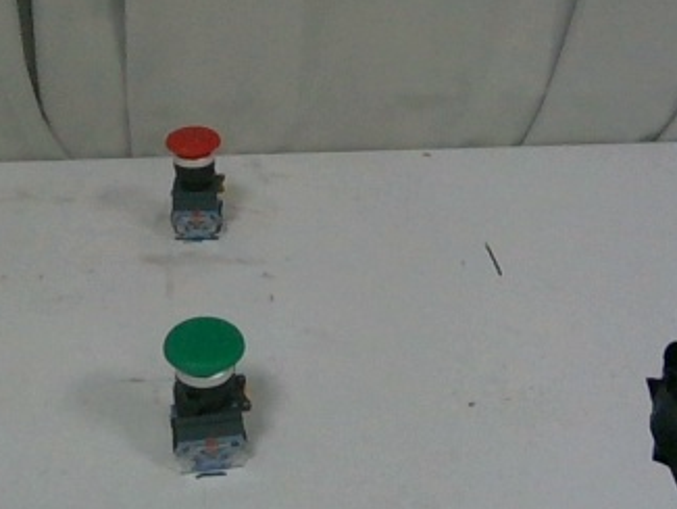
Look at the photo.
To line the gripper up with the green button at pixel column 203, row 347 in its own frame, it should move 1.7 centimeters to the left and 18.6 centimeters down.
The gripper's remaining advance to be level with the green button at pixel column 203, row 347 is 23.0 centimeters.
